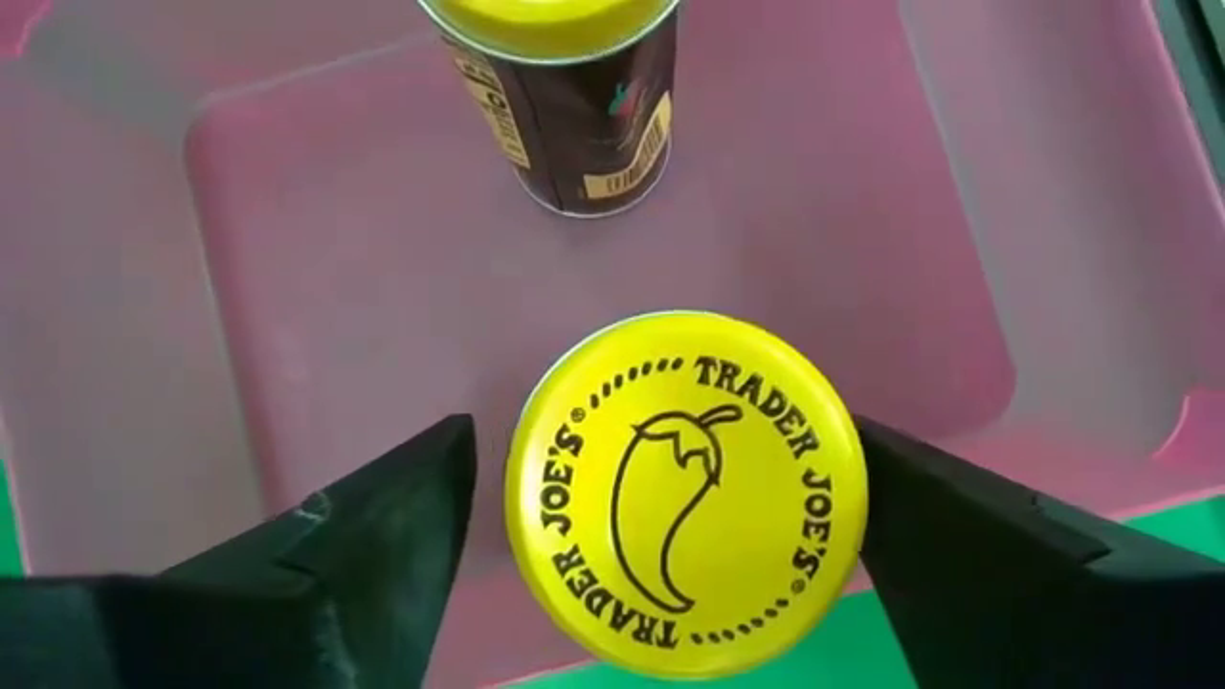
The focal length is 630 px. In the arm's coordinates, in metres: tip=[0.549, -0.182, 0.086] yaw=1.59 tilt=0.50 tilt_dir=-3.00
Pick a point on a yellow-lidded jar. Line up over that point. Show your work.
Yellow-lidded jar: at (684, 492)
Where the gripper would land: (669, 448)
Error right in the picture ≈ 0.002 m
Error up in the picture ≈ -0.005 m
Picture right, in the arm's axes = (cos(yaw), sin(yaw)) = (cos(1.59), sin(1.59)) = (-0.019, 1.000)
Picture up, in the arm's axes = (-sin(yaw), cos(yaw)) = (-1.000, -0.019)
Move = error right × picture right + error up × picture up = 0.002 × (-0.019, 1.000) + (-0.005) × (-1.000, -0.019) = (0.005, 0.002) m
Goal = tip + move = (0.549, -0.182) + (0.005, 0.002) = (0.554, -0.180) m
Distance to move = √(0.005² + 0.002²) = 0.005 m
Already lined up (within 0.02 m)? 0.005 < 0.02, so yes
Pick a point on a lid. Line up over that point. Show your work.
Lid: at (556, 477)
Where the gripper would land: (669, 448)
Error right in the picture ≈ -0.015 m
Error up in the picture ≈ -0.003 m
Picture right, in the arm's axes = (cos(yaw), sin(yaw)) = (cos(1.59), sin(1.59)) = (-0.019, 1.000)
Picture up, in the arm's axes = (-sin(yaw), cos(yaw)) = (-1.000, -0.019)
Move = error right × picture right + error up × picture up = -0.015 × (-0.019, 1.000) + (-0.003) × (-1.000, -0.019) = (0.003, -0.015) m
Goal = tip + move = (0.549, -0.182) + (0.003, -0.015) = (0.552, -0.197) m
Distance to move = √(0.003² + (-0.015)²) = 0.015 m
Already lined up (within 0.02 m)? 0.015 < 0.02, so yes
